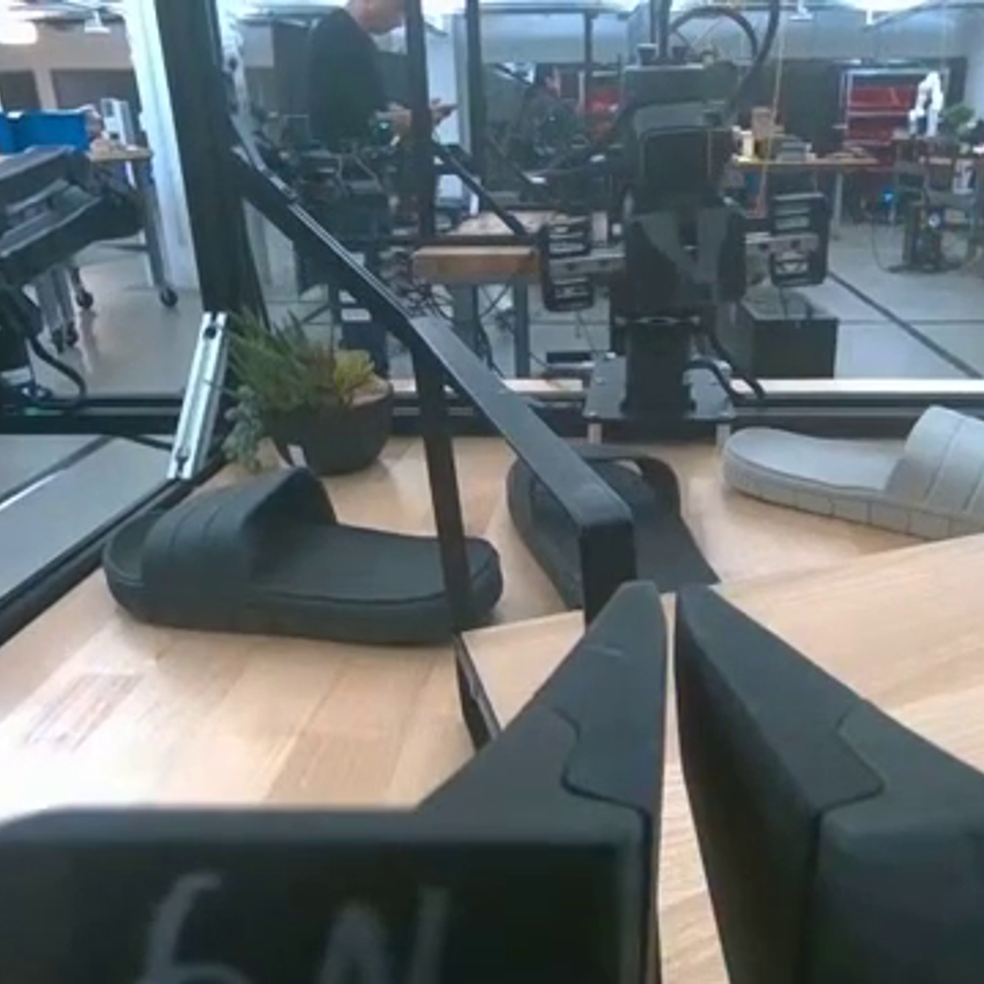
Where's the black slide at (244, 561) relative to the claw, left or right?

Left

What forward advance puts the fingertips level with the black slide at (244, 561)?

31.7 cm

